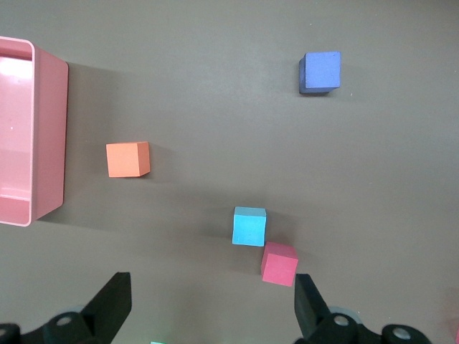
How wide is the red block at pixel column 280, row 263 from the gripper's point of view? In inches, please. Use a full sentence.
The red block at pixel column 280, row 263 measures 2.6 inches across.
